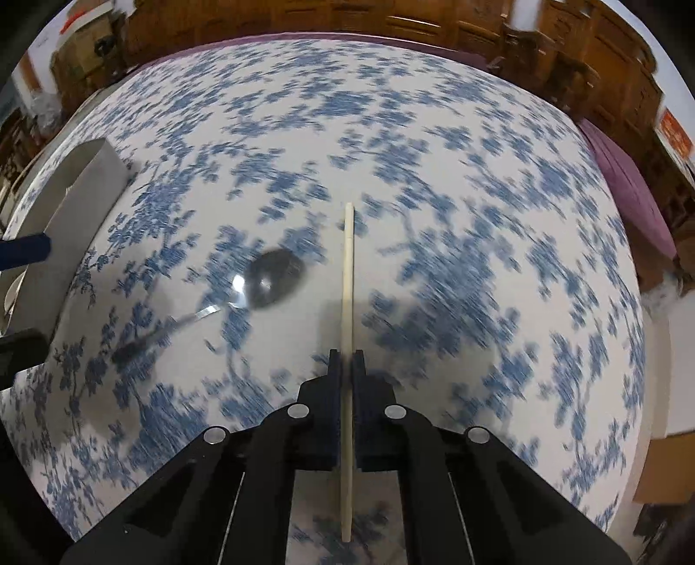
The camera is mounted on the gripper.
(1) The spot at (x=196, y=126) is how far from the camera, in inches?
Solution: About 8.3 in from the camera.
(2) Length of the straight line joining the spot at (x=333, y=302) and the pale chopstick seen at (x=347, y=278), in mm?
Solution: About 15 mm apart.
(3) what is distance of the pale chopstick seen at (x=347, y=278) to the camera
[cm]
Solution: Looks like 14.7 cm.
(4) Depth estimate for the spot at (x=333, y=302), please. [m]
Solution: Approximately 0.143 m.
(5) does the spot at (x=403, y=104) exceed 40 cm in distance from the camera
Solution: no
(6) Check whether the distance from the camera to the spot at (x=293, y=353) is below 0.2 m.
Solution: yes
